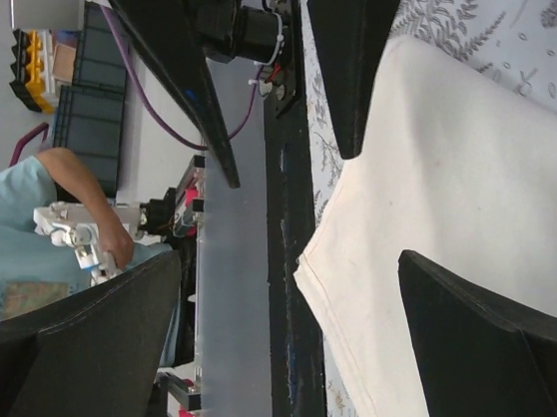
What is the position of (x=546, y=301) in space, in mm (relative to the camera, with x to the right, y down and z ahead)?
(128, 45, 181)

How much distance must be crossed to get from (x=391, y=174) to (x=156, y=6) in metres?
0.219

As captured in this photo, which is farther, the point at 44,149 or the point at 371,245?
the point at 44,149

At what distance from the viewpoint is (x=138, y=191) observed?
2.318 m

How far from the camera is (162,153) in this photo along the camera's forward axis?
242.3cm

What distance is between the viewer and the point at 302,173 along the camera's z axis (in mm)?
441

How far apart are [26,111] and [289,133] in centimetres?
248.4

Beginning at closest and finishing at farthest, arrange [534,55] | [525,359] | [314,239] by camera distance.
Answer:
1. [525,359]
2. [534,55]
3. [314,239]

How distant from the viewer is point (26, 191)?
1035mm

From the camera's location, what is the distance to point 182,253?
1.141 meters

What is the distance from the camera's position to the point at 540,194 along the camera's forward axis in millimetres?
188

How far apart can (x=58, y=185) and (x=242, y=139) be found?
2.197 feet

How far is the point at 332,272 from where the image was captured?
0.350 metres

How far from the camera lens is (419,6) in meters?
0.283

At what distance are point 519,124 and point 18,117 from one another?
277.7 centimetres

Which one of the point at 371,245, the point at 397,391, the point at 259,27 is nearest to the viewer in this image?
the point at 397,391

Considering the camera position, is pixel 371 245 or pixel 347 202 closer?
pixel 371 245

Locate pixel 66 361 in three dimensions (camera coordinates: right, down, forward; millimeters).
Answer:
(-41, 30, 76)

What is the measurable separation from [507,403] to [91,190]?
1.125m

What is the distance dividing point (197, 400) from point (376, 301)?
633mm

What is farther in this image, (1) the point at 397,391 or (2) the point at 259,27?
(2) the point at 259,27

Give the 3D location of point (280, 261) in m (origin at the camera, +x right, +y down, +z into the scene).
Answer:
(0.003, 0.064, 0.472)

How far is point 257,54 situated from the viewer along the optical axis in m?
0.499
